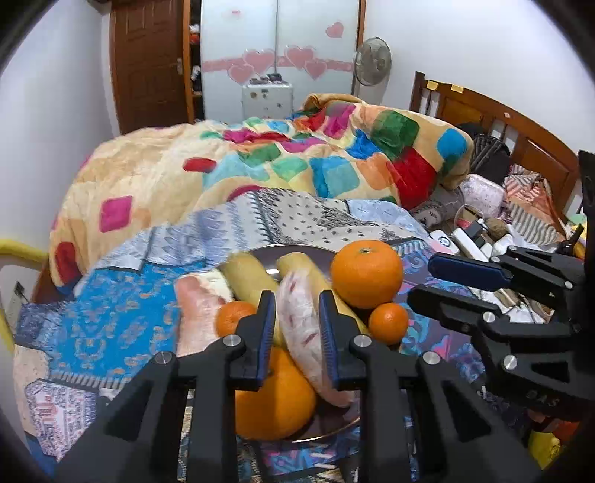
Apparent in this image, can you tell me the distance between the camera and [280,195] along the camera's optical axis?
395 millimetres

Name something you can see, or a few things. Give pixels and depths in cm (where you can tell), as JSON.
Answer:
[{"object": "wooden headboard", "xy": [521, 126]}, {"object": "dark plate", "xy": [294, 250]}, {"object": "bright patchwork quilt", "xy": [298, 160], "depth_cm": 52.1}]

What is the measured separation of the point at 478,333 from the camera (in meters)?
0.074

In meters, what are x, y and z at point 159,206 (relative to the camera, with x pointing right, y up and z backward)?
(-0.274, 0.066, -0.389)

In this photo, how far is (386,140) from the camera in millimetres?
602

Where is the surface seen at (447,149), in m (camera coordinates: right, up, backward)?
(0.386, 0.232, -0.464)

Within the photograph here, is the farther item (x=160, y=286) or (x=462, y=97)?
(x=462, y=97)

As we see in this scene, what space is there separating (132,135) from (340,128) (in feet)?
2.483

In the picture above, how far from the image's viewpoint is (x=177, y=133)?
683mm

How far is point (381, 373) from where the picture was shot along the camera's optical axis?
6.0 cm

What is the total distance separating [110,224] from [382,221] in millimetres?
597

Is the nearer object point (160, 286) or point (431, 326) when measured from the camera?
point (431, 326)

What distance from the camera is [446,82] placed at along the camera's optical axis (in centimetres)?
95.7

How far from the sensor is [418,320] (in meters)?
0.199

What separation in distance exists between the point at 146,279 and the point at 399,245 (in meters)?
0.371

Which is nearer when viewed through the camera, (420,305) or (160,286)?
(420,305)

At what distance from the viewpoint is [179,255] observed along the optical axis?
1.164 feet

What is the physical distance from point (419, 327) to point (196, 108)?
6.764 ft
